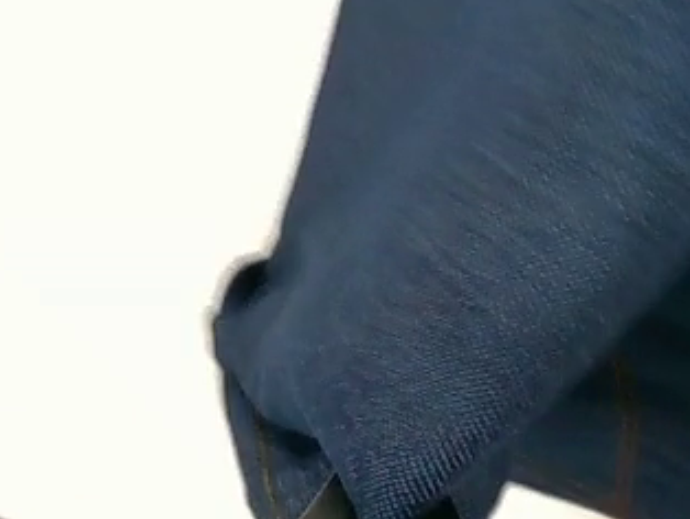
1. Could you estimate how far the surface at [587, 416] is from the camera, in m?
It's roughly 0.335 metres from the lens.
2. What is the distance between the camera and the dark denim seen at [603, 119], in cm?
Looks like 15.8 centimetres.
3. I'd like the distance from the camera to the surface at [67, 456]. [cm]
It's about 55.8 centimetres away.
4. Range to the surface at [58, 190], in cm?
Somewhere near 52.5 centimetres.
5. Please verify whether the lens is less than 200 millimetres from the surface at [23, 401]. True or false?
False.
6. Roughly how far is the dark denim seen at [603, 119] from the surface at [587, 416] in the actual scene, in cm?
20.4 centimetres
